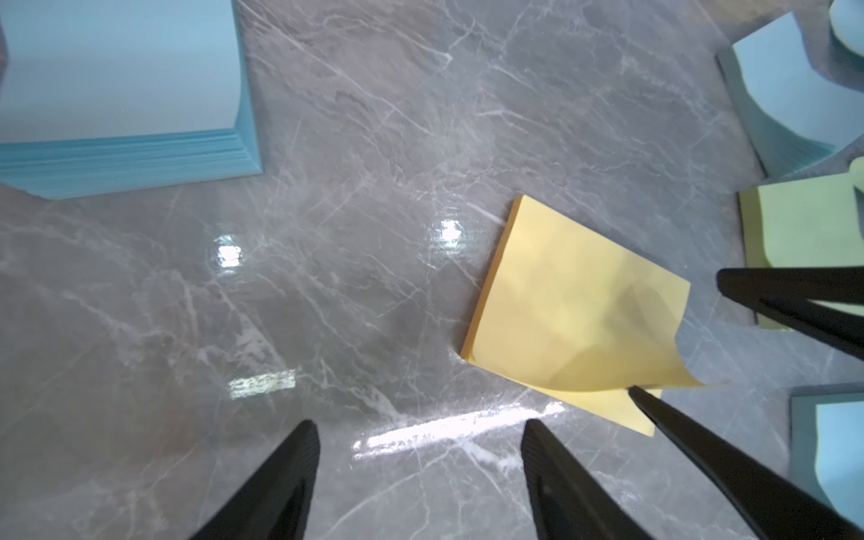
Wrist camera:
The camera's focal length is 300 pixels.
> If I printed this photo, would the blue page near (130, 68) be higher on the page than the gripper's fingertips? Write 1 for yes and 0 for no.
1
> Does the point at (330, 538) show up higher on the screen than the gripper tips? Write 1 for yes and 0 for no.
0
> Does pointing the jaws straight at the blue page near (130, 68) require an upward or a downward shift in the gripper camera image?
up
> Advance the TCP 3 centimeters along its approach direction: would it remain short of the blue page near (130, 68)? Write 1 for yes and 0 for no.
1
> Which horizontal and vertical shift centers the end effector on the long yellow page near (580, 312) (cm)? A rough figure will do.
8 centimeters to the right and 0 centimeters up
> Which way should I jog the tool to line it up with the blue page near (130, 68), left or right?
left
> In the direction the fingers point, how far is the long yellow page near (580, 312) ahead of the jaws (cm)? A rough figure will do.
about 6 centimeters
